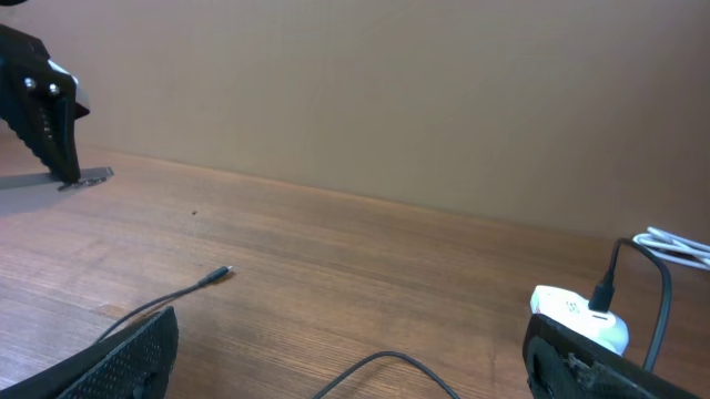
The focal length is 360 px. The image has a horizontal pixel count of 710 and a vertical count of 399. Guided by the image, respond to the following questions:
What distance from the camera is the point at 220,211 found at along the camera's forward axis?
0.554 m

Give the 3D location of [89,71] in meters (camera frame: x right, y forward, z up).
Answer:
(-0.514, 0.699, 0.250)

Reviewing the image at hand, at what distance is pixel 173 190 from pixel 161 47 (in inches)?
10.34

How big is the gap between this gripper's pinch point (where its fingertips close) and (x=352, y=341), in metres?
0.262

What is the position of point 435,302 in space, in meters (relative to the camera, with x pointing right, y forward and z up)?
(0.093, 0.399, -0.115)

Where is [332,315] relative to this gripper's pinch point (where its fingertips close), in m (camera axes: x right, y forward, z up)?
(-0.019, 0.273, -0.085)

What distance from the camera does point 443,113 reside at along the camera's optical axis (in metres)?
0.562

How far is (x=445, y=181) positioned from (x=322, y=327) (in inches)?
13.80

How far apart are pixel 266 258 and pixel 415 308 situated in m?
0.190

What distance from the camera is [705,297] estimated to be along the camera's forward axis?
0.448 meters

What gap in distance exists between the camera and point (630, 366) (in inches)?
2.60

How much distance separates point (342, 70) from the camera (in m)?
0.576

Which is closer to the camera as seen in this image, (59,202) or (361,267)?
(361,267)

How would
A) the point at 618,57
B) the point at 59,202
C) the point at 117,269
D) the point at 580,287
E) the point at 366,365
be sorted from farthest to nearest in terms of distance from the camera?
1. the point at 59,202
2. the point at 618,57
3. the point at 580,287
4. the point at 117,269
5. the point at 366,365

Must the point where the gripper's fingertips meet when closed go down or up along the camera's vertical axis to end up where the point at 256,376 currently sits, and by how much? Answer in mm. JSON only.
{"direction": "down", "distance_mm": 112}

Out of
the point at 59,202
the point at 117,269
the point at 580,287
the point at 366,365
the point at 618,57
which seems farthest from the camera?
the point at 59,202

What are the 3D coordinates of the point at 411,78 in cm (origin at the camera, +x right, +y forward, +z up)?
(9.2, 55.4, 18.6)

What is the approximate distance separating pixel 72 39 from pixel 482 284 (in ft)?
2.750

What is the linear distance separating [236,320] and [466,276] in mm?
275

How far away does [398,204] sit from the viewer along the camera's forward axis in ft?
2.060

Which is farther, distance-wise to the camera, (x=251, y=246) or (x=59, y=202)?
(x=59, y=202)

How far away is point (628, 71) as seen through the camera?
18.87 inches

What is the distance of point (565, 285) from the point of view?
446 millimetres

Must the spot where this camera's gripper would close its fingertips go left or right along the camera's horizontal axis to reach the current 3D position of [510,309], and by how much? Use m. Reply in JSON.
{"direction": "right", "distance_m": 0.177}

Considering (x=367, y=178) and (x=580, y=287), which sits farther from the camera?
(x=367, y=178)

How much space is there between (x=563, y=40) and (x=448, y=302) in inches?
15.17

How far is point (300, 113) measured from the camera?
2.039ft
